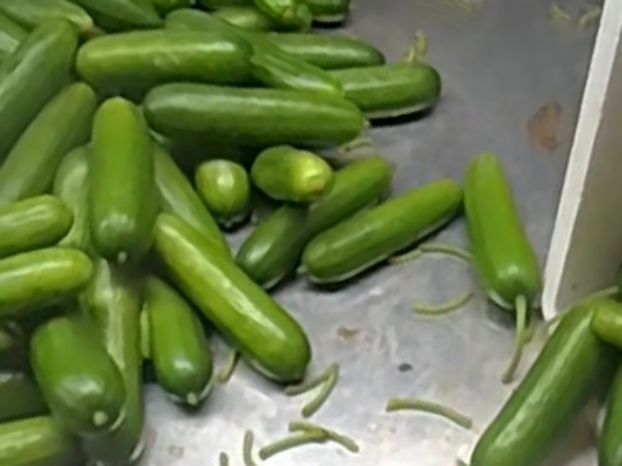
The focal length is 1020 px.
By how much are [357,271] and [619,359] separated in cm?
16.2

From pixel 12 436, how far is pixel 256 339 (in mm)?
127

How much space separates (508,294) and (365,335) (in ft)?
0.27

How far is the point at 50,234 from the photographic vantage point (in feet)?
1.74

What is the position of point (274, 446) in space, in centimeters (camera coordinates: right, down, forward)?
(-1.9, 10.9, 52.5)

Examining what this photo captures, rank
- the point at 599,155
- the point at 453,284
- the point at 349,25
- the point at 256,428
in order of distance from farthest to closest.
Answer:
the point at 349,25 > the point at 453,284 > the point at 256,428 > the point at 599,155

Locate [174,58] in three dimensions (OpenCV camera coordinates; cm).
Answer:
(-8.0, -10.2, 60.7)

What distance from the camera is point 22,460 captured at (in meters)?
0.50

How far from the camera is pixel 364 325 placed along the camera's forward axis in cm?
57.4

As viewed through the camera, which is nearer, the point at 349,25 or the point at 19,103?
the point at 19,103

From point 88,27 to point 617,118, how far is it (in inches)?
13.67

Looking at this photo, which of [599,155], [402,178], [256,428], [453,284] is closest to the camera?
[599,155]

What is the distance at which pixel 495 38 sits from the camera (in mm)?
740

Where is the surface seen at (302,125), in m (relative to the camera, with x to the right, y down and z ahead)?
(-0.005, -0.063, 0.598)

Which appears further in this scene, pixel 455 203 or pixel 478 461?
pixel 455 203

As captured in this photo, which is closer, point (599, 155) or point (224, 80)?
point (599, 155)

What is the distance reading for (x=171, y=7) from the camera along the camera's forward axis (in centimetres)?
69.1

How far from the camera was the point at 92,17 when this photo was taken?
64.7 centimetres

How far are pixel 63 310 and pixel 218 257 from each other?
0.286ft

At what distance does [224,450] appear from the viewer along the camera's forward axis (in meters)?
0.53

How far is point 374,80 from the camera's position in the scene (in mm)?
665

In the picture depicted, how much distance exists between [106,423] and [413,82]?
1.033 ft

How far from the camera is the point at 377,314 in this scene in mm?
580
